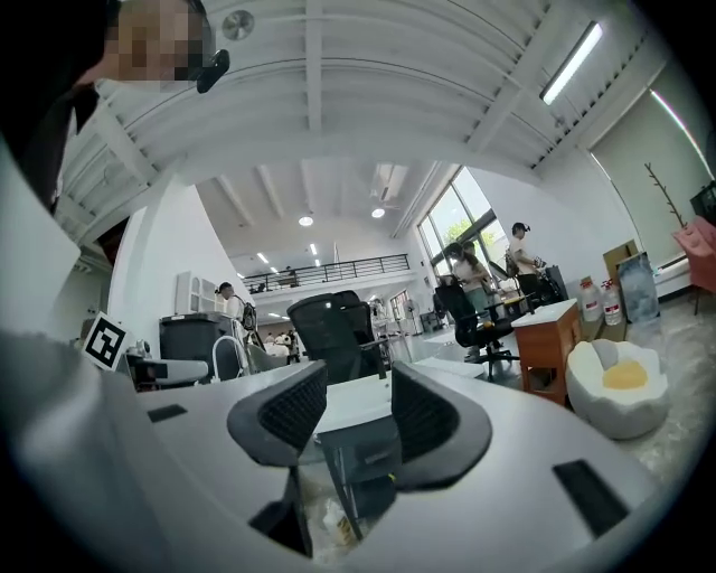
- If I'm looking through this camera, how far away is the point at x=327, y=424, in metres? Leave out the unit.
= 0.436
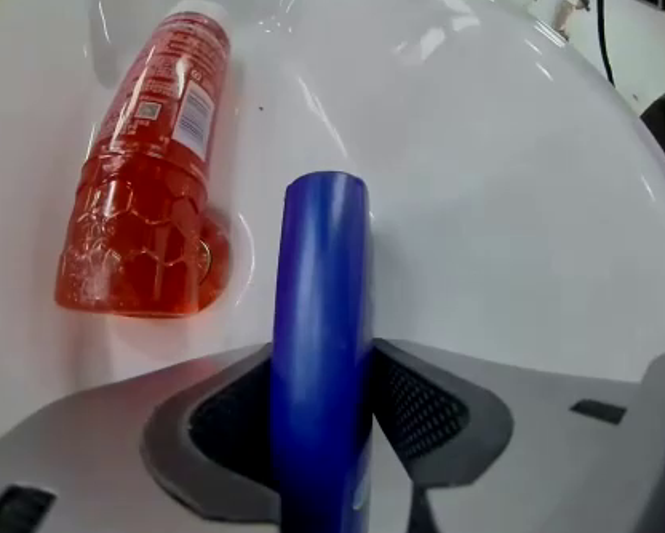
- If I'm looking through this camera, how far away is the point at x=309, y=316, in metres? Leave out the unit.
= 0.079
